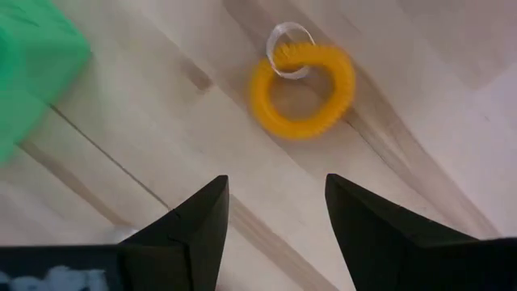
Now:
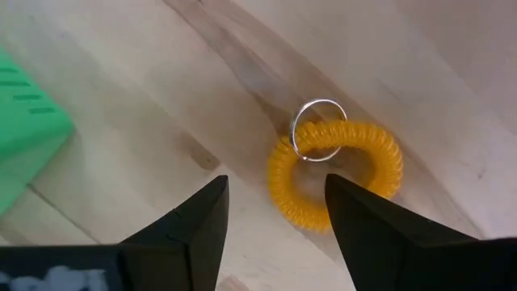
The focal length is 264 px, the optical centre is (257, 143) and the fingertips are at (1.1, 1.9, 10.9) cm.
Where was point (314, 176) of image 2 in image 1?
[287, 94]
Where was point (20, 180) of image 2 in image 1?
[41, 99]
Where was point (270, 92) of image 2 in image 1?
[252, 19]
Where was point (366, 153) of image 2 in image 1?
[328, 71]
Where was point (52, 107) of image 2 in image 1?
[71, 31]
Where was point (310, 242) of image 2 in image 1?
[286, 154]
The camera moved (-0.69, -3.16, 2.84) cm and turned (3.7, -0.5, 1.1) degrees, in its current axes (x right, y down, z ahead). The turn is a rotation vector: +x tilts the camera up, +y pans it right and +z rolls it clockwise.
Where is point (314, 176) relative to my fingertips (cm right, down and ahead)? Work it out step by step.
In image 1: (287, 94)
Lens distortion: small
With the camera's turn undone = (287, 94) rotated by (-3.7, 0.5, -1.1) degrees = (288, 111)
Disparity in y = 111 - 176 = -65 px
Pixels from centre = 111 - 143 = -32 px
Depth = (focal length * move down - pixels from centre * move ahead) / disparity = (264 * (-3.16) - (-32) * 2.84) / (-65) = (-834.24 - (-90.88)) / (-65) = -743.36 / (-65) = 11.4 cm
Right of the camera = (x - centre x) * depth / focal length = (314 - 257) * 11.4 / 264 = 2.5 cm
Down from the camera = (y - centre y) * depth / focal length = (176 - 143) * 11.4 / 264 = 1.4 cm
From the fingertips = (right, down, depth) - fingertips = (2.5, 1.4, 11.4) - (1.1, 1.9, 10.9) = (1.4, -0.5, 0.5) cm
Between the fingers? maybe
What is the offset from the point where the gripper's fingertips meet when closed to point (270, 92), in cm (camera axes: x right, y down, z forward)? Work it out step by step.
In image 1: (252, 19)
Lens distortion: small
With the camera's turn undone = (252, 19) rotated by (-3.7, 0.5, -1.1) degrees = (252, 39)
Disparity in y = 39 - 92 = -53 px
Pixels from centre = 39 - 143 = -104 px
Depth = (focal length * move down - pixels from centre * move ahead) / disparity = (264 * (-3.16) - (-104) * 2.84) / (-53) = (-834.24 - (-295.36)) / (-53) = -538.88 / (-53) = 10.2 cm
Right of the camera = (x - centre x) * depth / focal length = (270 - 257) * 10.2 / 264 = 0.5 cm
Down from the camera = (y - centre y) * depth / focal length = (92 - 143) * 10.2 / 264 = -2.0 cm
From the fingertips = (right, down, depth) - fingertips = (0.5, -2.0, 10.2) - (1.1, 1.9, 10.9) = (-0.6, -3.9, -0.7) cm
Between the fingers? no
